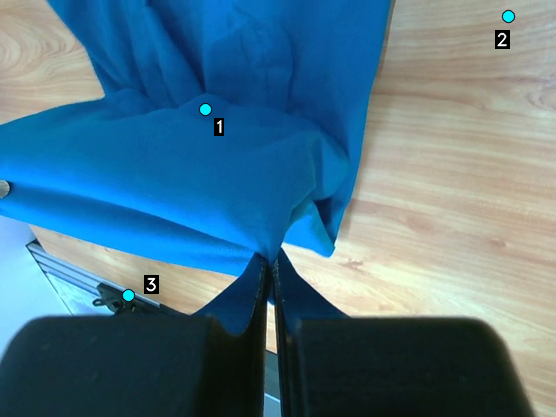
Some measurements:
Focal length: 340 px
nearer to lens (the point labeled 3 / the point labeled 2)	The point labeled 2
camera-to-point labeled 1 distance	22.7 cm
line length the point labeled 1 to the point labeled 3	45.2 cm
